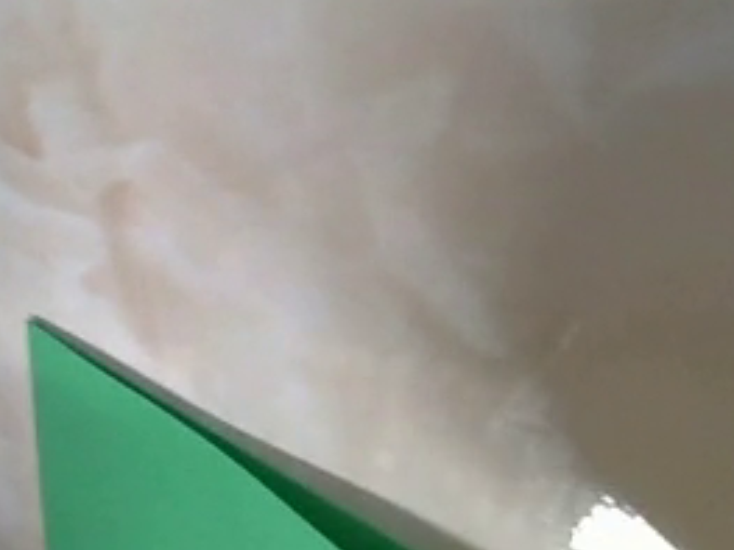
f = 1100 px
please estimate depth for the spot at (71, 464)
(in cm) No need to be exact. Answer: 16
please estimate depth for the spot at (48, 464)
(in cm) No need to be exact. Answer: 16
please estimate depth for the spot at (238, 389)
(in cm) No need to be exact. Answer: 13
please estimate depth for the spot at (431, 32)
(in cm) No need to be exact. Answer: 9
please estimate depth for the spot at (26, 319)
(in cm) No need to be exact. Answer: 16
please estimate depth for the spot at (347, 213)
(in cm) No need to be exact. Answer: 11
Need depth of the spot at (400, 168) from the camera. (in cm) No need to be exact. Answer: 10
